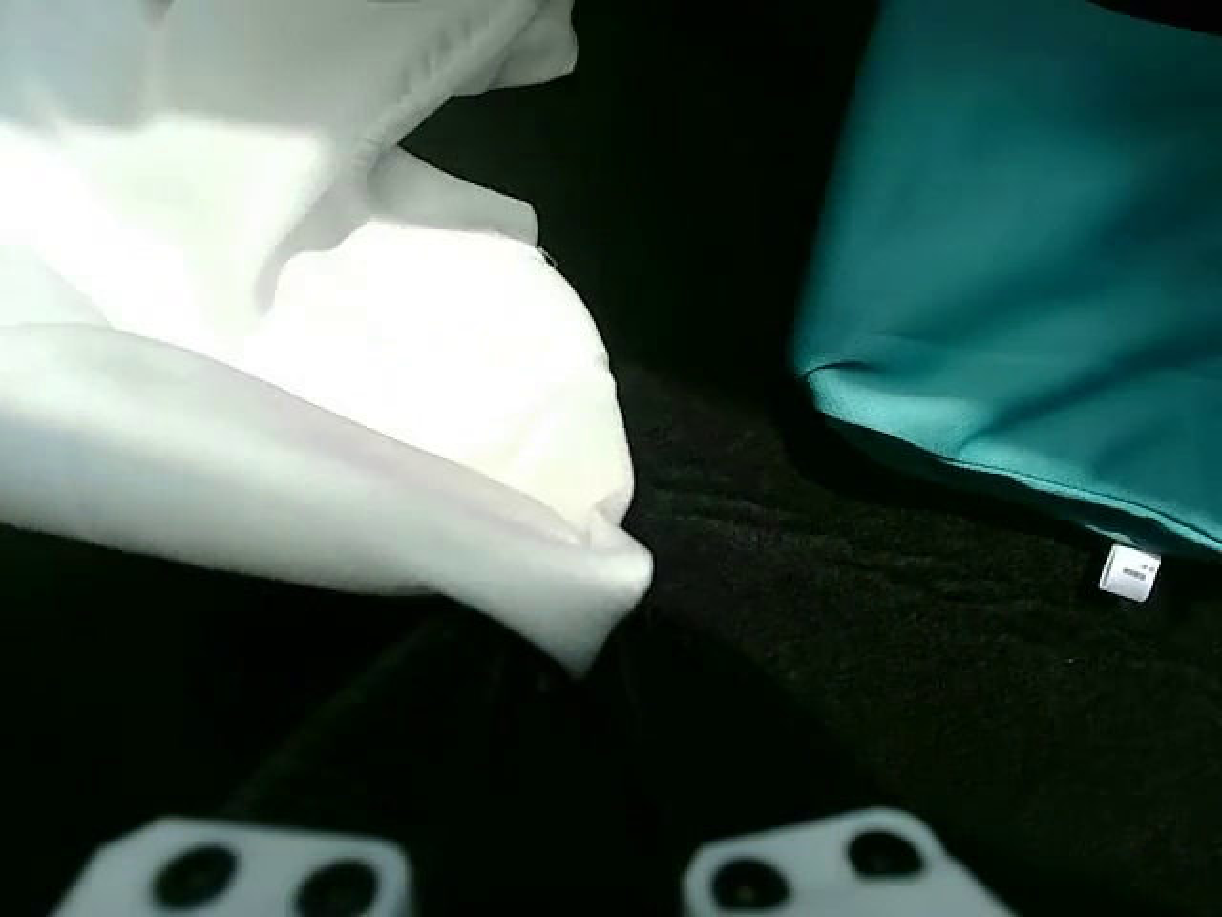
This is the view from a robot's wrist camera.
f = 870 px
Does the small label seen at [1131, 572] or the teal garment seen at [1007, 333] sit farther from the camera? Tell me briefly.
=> The farther one is the small label.
